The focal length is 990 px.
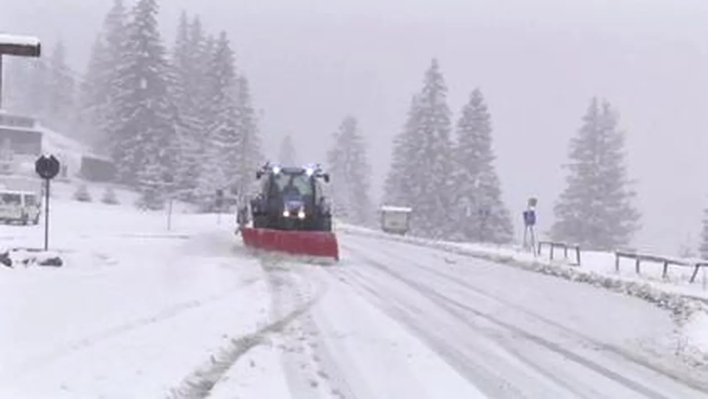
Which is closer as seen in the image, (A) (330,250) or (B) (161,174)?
(A) (330,250)

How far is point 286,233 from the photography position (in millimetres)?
25562

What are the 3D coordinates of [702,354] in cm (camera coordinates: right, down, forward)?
(460, 204, 1304)

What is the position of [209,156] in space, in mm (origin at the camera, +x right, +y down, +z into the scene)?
(-10019, -3008, 68750)

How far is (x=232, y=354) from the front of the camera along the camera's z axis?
10.5 metres

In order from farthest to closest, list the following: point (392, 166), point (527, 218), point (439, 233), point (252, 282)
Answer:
point (392, 166) > point (439, 233) > point (527, 218) > point (252, 282)

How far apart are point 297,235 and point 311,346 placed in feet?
45.4

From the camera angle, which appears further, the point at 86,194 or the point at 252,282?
the point at 86,194

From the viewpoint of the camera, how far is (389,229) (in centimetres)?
4881

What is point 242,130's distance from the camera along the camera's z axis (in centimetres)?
7244

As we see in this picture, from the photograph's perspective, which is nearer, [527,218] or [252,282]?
[252,282]

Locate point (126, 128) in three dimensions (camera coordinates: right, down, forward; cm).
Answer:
(-1523, -474, 6625)

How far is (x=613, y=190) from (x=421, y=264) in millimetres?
41937

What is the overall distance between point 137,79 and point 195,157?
6.55 m

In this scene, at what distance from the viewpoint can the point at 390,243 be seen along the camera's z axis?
114 ft

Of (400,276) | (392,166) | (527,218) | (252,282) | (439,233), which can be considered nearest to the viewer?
(252,282)

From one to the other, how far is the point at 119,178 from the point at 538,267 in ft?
158

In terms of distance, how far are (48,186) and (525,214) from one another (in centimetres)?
1719

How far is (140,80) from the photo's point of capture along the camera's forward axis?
6594cm

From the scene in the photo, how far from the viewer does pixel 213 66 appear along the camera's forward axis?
7250 cm

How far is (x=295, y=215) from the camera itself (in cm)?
2769

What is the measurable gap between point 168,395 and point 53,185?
64780 millimetres

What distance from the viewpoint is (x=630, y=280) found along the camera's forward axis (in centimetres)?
2311
